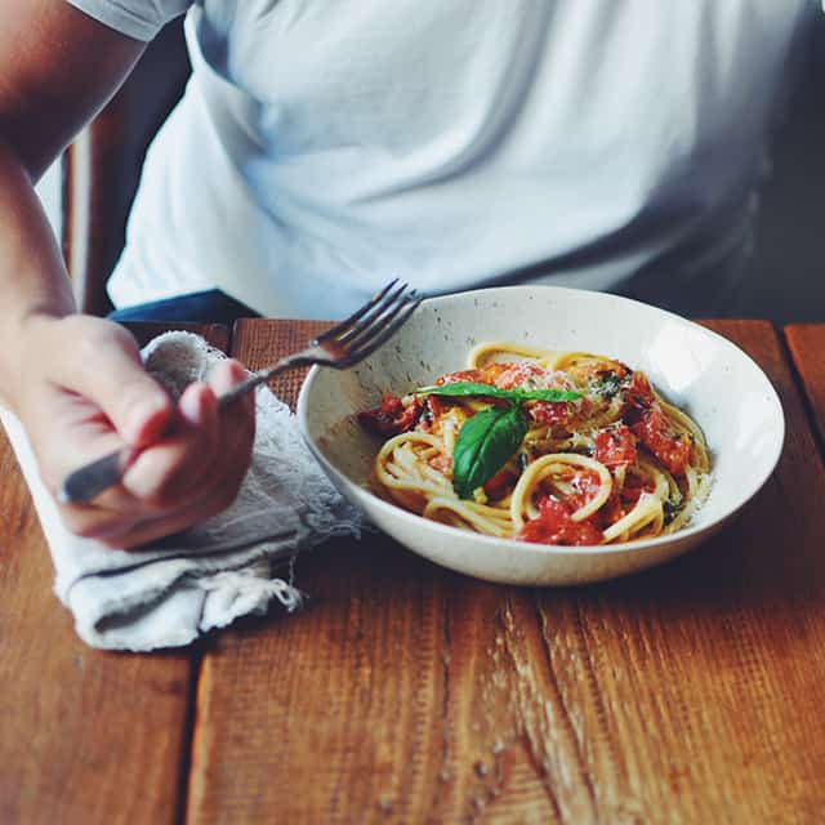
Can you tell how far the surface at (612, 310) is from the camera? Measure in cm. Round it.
84 centimeters
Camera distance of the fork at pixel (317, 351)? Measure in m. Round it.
0.75 meters
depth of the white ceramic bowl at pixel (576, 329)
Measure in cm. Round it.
84 centimeters
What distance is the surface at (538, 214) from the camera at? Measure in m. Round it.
0.92 meters
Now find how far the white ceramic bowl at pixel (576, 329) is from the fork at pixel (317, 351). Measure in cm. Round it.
16 centimeters
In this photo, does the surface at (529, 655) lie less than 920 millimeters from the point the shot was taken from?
yes
